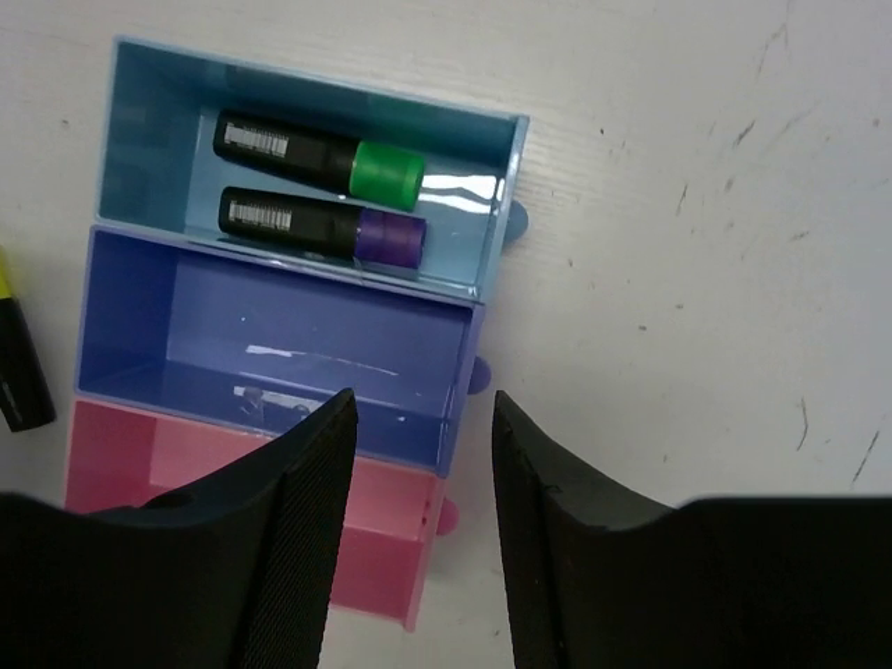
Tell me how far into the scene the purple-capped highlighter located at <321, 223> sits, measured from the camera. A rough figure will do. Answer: It's roughly 27 cm from the lens.
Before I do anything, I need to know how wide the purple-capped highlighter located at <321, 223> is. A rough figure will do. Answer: I'd put it at 3 cm.
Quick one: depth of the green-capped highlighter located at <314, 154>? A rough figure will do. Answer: About 26 cm from the camera.
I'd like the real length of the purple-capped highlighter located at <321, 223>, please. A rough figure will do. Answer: Estimated 10 cm.
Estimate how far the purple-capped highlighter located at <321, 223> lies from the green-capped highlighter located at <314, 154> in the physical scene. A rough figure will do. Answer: It comes to 3 cm.
